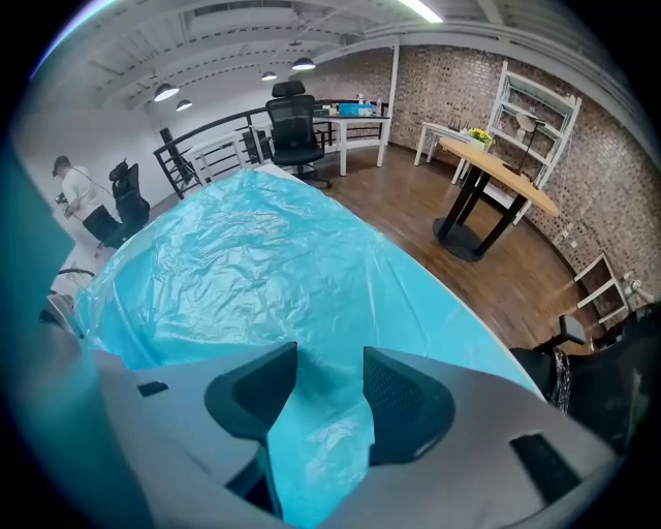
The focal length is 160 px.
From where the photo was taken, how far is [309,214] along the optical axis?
0.590ft

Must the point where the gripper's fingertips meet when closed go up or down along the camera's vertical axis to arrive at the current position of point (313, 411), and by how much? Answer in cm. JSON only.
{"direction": "down", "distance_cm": 4.5}

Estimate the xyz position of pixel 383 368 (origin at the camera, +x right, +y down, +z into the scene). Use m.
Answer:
(0.028, 0.054, 0.074)

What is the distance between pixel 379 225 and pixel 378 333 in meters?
1.35

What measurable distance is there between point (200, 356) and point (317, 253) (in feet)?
0.53

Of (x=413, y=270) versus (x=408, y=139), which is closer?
(x=413, y=270)

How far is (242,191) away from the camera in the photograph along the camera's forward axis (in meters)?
0.18

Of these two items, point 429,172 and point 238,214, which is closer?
point 238,214

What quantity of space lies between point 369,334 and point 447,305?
81mm

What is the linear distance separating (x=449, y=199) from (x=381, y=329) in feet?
7.54

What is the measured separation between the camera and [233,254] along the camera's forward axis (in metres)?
0.16

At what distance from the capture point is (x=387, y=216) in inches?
55.51

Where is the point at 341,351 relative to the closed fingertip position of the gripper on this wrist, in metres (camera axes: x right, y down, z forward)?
(0.014, 0.009, 0.001)

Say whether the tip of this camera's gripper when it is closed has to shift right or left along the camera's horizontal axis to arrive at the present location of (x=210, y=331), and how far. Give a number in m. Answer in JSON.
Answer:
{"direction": "left", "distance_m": 0.104}

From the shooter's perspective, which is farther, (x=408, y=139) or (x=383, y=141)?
(x=408, y=139)

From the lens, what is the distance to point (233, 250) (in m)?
0.17

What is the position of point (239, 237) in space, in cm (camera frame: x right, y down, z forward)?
(-9.6, -3.2, 14.4)

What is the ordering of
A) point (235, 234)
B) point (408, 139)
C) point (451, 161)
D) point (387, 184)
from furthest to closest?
point (408, 139) → point (451, 161) → point (387, 184) → point (235, 234)

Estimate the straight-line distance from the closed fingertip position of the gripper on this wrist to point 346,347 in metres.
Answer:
0.02

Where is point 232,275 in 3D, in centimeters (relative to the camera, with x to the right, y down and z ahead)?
(-10.4, 0.8, 14.8)

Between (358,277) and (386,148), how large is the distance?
3924mm

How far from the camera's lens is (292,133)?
4.479 feet

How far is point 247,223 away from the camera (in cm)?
15.1

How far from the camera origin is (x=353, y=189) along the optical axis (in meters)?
1.71

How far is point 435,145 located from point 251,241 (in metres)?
3.77

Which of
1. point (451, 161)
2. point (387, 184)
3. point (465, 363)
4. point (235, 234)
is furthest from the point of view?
point (451, 161)

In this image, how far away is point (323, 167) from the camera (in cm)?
213.6
